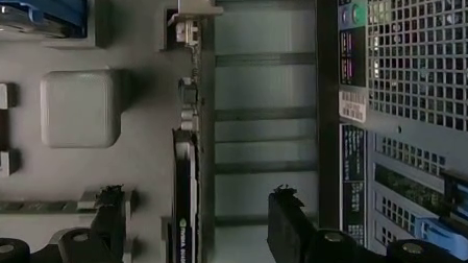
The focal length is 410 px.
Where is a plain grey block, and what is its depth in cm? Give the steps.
Pixel: (81, 101)
Edges: (81, 71), (81, 147)
Span in the image = 147 - 71 = 76 px
Physical span: about 2.9 cm
Distance from the camera = focal length * physical span / span in the image = 410 * 2.9 / 76 = 15.6 cm
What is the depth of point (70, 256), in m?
0.092
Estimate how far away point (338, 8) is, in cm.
28.0
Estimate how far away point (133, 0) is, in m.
0.293
